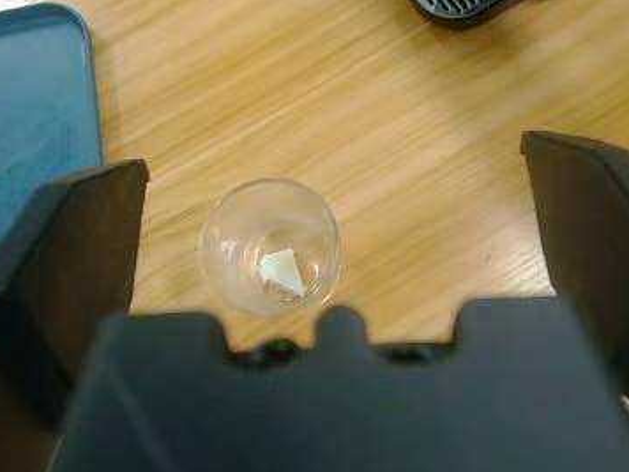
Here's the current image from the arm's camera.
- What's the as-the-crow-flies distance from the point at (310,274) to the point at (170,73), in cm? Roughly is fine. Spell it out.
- eighteen centimetres
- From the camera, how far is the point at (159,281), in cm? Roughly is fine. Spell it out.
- thirty-six centimetres
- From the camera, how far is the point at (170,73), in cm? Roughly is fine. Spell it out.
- thirty-eight centimetres
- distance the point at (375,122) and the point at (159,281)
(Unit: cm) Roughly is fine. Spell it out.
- eighteen centimetres
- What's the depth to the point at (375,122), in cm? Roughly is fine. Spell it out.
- thirty-six centimetres
